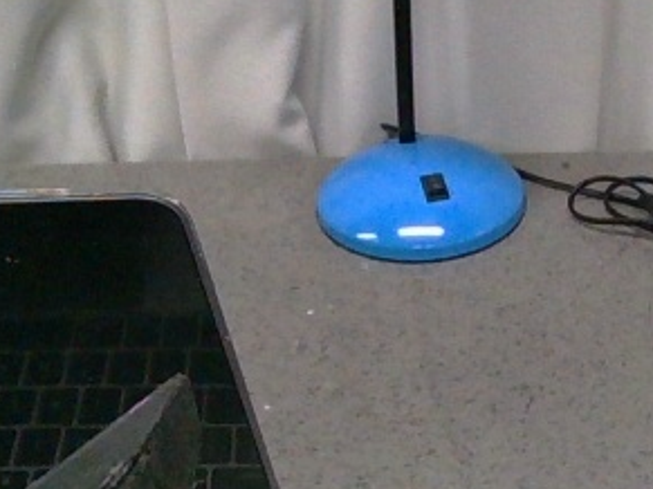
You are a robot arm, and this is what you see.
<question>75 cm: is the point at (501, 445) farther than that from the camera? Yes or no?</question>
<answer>No.</answer>
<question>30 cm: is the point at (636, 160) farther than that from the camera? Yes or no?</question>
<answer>Yes.</answer>
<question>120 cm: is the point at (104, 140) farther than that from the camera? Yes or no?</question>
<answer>No.</answer>
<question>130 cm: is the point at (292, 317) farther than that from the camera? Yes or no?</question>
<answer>No.</answer>
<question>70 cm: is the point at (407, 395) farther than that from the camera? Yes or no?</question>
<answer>No.</answer>
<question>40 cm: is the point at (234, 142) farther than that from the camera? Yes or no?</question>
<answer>Yes.</answer>
